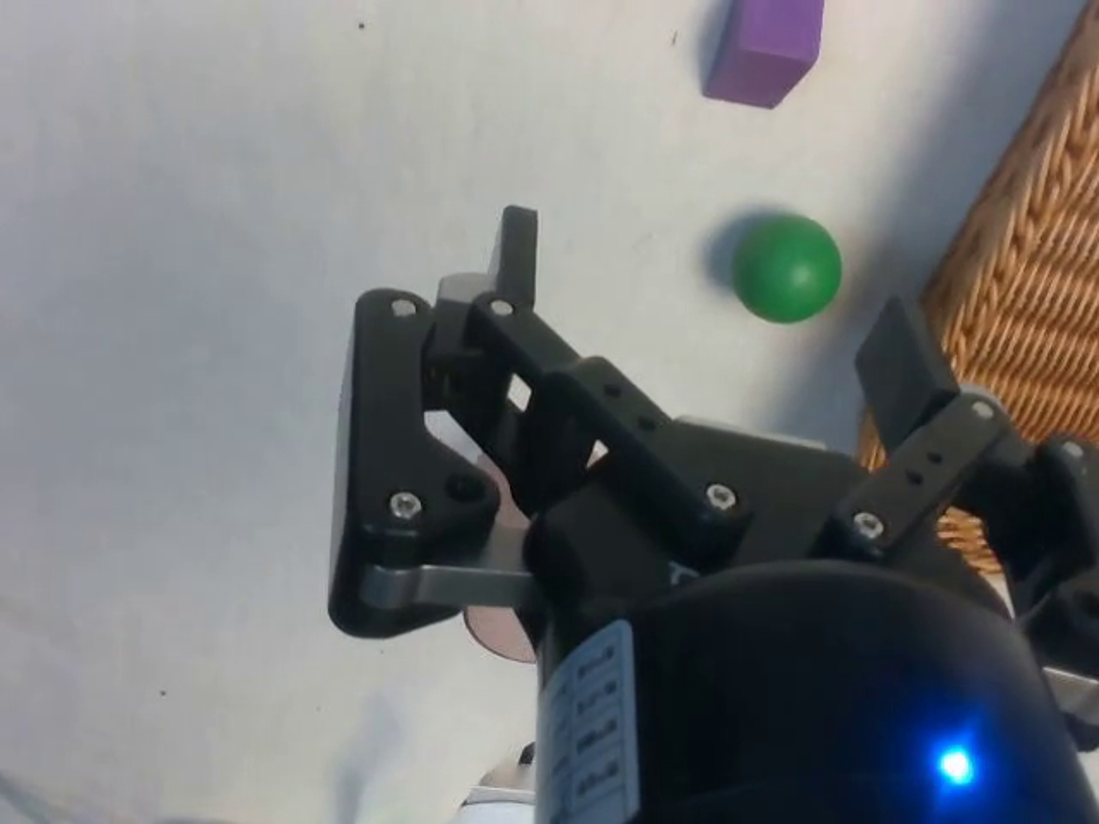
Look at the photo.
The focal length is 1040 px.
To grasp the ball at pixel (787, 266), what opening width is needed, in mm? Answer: The width of the ball at pixel (787, 266) is 42mm.
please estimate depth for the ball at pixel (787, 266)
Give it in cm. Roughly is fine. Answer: The distance between the lens and the ball at pixel (787, 266) is 41cm.
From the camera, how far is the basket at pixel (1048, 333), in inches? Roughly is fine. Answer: The distance between the lens and the basket at pixel (1048, 333) is 18in.
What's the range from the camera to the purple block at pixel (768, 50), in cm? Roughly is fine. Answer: The z-distance from the camera to the purple block at pixel (768, 50) is 36cm.
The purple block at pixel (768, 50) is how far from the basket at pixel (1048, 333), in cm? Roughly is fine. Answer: From the basket at pixel (1048, 333) to the purple block at pixel (768, 50) it is 19cm.
